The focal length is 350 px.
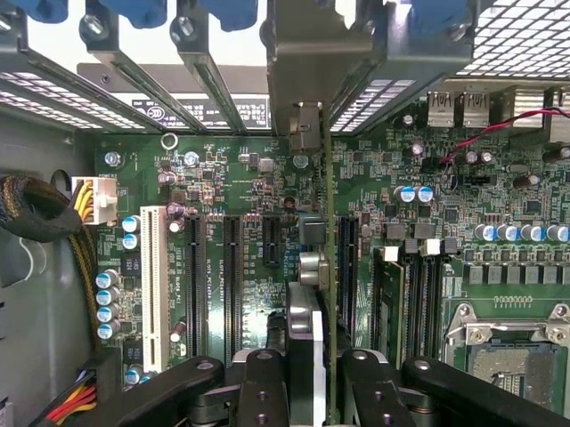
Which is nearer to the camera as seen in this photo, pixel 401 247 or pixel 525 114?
pixel 525 114

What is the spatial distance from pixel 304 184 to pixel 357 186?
0.095ft

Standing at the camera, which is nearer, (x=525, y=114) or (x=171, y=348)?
(x=525, y=114)

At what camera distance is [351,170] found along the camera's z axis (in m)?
0.188

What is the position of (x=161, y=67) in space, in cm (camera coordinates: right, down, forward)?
(-3.2, -4.0, 9.2)

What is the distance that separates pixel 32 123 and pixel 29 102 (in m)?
0.032

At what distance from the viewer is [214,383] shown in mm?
94

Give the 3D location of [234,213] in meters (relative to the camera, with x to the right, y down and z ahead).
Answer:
(-0.027, -0.002, 0.188)

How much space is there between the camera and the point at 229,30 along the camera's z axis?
7.5 cm

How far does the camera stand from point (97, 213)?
165 millimetres

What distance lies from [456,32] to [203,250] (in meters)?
0.149

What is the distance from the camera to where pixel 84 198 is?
15.9cm

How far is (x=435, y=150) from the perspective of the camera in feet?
0.619

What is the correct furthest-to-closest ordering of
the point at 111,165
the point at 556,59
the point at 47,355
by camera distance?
1. the point at 111,165
2. the point at 47,355
3. the point at 556,59

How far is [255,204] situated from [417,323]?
11.1 centimetres

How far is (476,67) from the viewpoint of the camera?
5.48 inches

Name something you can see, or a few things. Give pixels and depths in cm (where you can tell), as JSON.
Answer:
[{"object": "gpu", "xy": [322, 267]}, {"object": "motherboard", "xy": [232, 169], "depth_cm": 18.7}]

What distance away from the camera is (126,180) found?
186 mm
